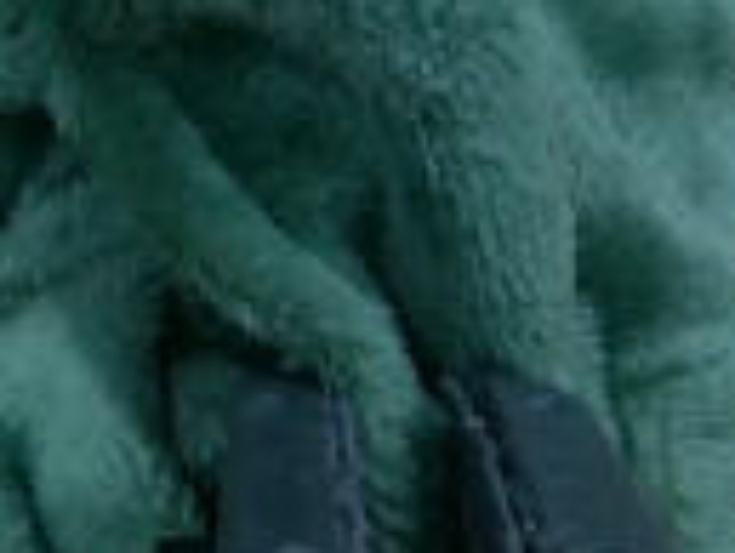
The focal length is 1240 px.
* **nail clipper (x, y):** can't see any nail clipper
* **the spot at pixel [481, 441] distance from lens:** 90 mm
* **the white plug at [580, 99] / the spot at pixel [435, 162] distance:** not found
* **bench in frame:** N
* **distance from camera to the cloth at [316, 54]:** 101 mm
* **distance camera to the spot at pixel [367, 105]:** 100 mm
